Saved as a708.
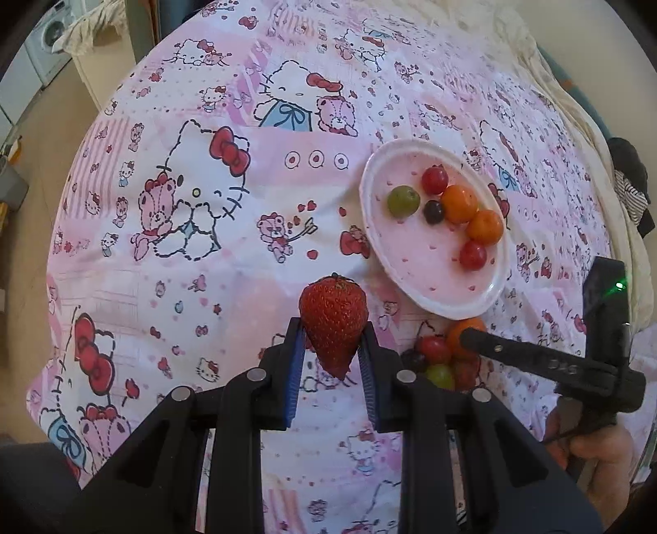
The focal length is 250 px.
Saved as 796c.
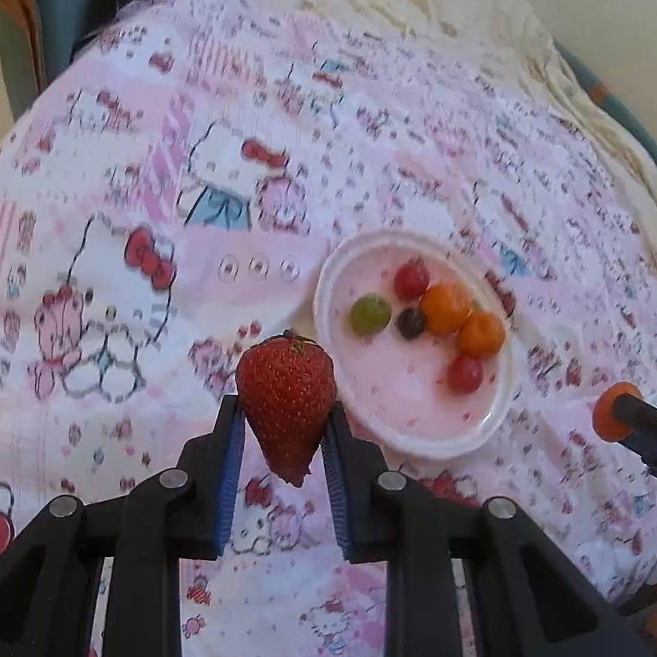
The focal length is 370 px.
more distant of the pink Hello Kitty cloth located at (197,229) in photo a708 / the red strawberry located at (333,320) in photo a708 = The pink Hello Kitty cloth
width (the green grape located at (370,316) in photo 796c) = 4 centimetres
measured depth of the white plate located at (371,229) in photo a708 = 20 centimetres
